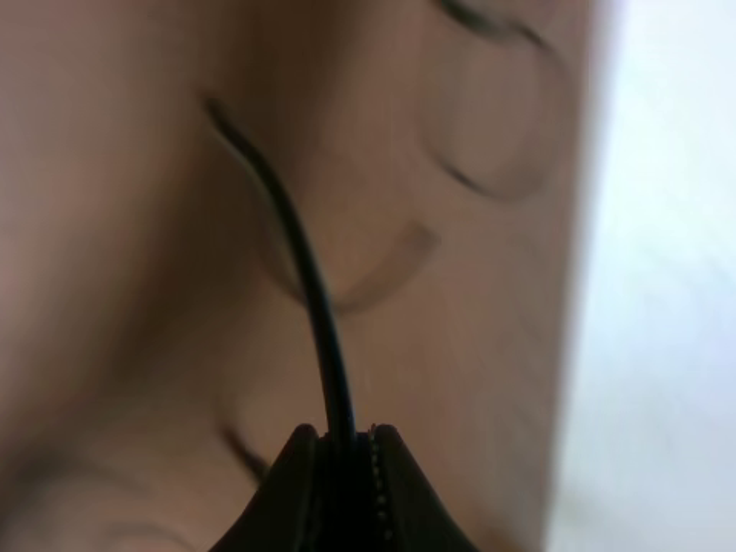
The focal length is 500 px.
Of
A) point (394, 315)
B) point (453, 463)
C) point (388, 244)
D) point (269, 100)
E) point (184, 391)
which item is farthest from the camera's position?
point (453, 463)

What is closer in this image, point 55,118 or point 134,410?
point 55,118

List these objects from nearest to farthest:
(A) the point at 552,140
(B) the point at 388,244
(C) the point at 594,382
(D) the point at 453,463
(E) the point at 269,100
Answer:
(E) the point at 269,100, (B) the point at 388,244, (A) the point at 552,140, (D) the point at 453,463, (C) the point at 594,382

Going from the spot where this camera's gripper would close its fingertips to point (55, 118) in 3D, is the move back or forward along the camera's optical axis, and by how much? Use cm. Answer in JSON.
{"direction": "forward", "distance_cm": 13.6}

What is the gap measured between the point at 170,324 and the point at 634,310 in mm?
541

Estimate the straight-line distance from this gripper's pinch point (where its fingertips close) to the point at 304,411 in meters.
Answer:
0.352

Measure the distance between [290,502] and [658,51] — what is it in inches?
20.39

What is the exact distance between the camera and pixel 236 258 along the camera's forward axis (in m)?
0.328

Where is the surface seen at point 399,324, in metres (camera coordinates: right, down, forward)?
(0.029, 0.046, 0.474)

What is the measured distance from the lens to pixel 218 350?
1.143ft

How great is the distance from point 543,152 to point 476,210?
10.4 centimetres

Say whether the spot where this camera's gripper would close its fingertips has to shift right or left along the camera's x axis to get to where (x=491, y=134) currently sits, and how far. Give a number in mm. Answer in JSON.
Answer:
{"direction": "right", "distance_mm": 115}

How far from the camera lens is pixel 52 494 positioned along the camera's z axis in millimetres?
308

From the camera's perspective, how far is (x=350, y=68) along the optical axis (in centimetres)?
32.7

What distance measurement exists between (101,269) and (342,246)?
0.173 metres

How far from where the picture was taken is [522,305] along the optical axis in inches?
24.42

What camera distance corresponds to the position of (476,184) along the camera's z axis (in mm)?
465

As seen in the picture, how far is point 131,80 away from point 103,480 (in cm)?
25.9

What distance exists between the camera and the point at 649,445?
721mm

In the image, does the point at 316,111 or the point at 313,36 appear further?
the point at 316,111

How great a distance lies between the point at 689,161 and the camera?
0.476 metres

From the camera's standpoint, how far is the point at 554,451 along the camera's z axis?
3.013ft

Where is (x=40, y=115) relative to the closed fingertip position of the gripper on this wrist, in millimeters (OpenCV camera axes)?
(-149, -109, 131)

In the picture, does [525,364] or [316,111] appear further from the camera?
[525,364]

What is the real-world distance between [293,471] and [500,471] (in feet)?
2.671

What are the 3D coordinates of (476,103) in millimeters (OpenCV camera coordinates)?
(90, -144, 421)

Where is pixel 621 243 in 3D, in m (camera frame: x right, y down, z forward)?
(0.288, -0.038, 0.578)
